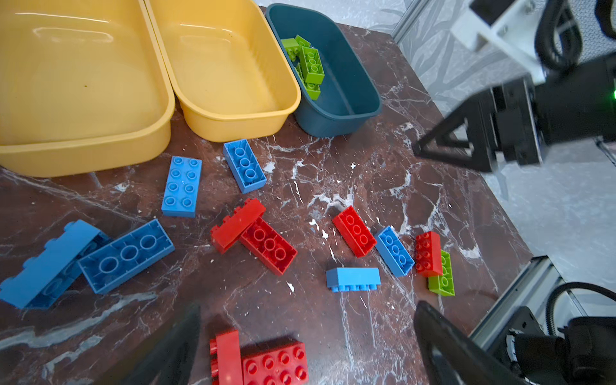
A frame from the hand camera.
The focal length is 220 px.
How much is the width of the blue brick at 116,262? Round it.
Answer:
My estimate is 0.04 m.
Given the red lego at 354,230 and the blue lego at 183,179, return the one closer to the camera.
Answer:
The blue lego sits closer.
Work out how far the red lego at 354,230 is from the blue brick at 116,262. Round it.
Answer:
Estimated: 0.27 m.
